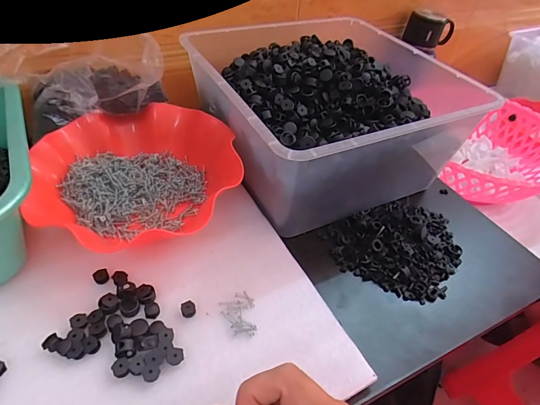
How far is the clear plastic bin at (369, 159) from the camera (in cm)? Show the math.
Endpoints: (200, 100), (504, 100)
Actual size ≈ 40.7 cm
Apparent size = 504 - 200 = 304 px
Focal length ≈ 370 px
Depth = focal length * actual size / apparent size = 370 * 40.7 / 304 = 49.5 cm
